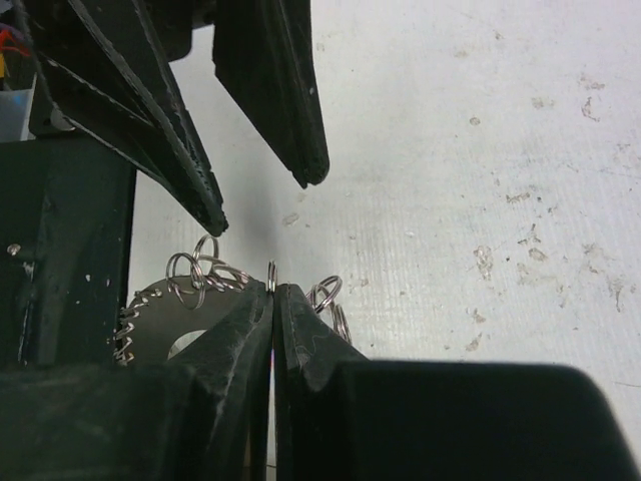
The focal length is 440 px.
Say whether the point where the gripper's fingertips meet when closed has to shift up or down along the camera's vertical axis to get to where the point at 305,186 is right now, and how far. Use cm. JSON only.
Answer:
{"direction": "up", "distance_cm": 3.8}

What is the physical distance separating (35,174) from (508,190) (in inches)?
12.93

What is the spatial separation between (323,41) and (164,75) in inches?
9.65

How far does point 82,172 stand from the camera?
29.8 cm

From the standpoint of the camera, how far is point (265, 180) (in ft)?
0.97

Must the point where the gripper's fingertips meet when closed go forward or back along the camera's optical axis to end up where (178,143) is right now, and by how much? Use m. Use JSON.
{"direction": "back", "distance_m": 0.022}

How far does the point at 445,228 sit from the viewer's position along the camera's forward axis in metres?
0.28

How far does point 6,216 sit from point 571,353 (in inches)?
14.69

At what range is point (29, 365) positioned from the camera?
0.26 m

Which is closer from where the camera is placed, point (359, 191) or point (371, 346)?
point (371, 346)

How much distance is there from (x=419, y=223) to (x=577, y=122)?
0.13m

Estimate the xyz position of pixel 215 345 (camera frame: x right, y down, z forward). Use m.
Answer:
(-0.022, 0.022, 0.089)

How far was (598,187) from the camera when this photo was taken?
0.29m

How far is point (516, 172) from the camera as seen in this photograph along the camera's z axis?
0.974ft

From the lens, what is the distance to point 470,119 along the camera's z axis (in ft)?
1.02

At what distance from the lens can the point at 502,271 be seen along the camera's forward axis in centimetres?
27.5

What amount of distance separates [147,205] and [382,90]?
0.611ft

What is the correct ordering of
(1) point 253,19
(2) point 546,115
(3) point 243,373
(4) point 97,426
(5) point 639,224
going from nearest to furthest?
(4) point 97,426 → (3) point 243,373 → (1) point 253,19 → (5) point 639,224 → (2) point 546,115

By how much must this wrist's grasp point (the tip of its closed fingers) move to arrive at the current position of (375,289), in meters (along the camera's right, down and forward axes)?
(0.049, 0.012, 0.123)

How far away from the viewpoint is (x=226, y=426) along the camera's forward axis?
58mm

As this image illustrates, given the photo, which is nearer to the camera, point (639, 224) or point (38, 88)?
point (639, 224)

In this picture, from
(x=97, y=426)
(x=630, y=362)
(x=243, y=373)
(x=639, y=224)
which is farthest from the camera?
(x=639, y=224)

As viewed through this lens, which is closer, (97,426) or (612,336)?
(97,426)

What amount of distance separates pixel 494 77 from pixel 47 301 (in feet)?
1.13

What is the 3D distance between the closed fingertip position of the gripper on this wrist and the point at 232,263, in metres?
0.13

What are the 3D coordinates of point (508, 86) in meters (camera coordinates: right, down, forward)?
(0.132, -0.109, 0.319)

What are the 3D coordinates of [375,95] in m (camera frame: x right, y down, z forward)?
(0.039, -0.105, 0.318)
